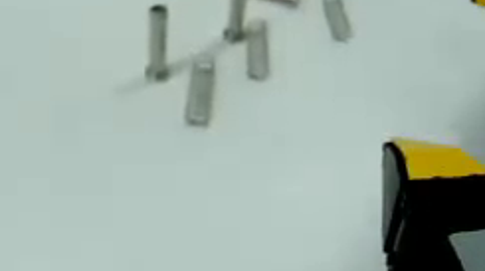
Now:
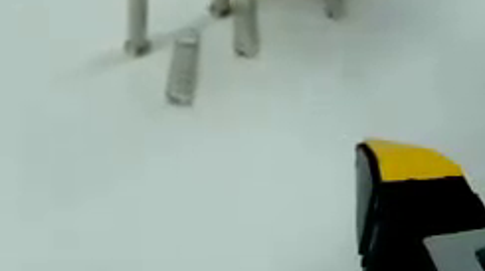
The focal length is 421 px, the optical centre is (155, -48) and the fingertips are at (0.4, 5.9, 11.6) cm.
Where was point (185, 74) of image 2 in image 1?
[202, 97]
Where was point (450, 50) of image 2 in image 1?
[453, 63]
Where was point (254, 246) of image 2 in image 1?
[273, 252]
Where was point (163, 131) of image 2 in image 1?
[182, 152]
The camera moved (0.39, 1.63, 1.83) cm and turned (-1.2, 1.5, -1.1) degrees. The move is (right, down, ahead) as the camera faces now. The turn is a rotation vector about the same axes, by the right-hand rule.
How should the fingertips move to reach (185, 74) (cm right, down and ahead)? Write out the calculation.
Same point in image 1: (202, 97)
Lens distortion: too large to triangulate
Depth ~ 24.4 cm
Right of the camera ~ 1.8 cm
Down from the camera ~ 7.3 cm
Offset = (right, down, depth) - fingertips = (1.8, 7.3, 24.4) - (0.4, 5.9, 11.6) = (1.4, 1.4, 12.8) cm
Between the fingers? no
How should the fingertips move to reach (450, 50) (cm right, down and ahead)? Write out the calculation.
Same point in image 1: (453, 63)
Lens distortion: too large to triangulate
Depth ~ 25.9 cm
Right of the camera ~ 22.7 cm
Down from the camera ~ 7.5 cm
Offset = (right, down, depth) - fingertips = (22.7, 7.5, 25.9) - (0.4, 5.9, 11.6) = (22.3, 1.6, 14.3) cm
Between the fingers? no
